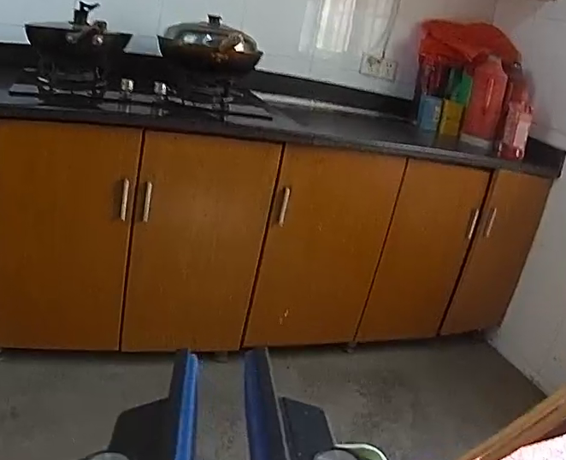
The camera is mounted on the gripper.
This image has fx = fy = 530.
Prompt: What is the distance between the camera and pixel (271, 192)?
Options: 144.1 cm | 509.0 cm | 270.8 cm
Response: 144.1 cm

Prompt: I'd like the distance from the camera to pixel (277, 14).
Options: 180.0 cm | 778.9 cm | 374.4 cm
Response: 180.0 cm

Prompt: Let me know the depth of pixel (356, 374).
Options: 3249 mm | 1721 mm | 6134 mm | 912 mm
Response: 1721 mm

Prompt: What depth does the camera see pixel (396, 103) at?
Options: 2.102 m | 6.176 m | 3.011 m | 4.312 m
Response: 2.102 m

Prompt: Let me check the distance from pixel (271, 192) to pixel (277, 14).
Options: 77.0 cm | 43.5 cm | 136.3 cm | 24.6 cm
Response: 77.0 cm

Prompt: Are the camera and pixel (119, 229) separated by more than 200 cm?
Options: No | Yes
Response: No

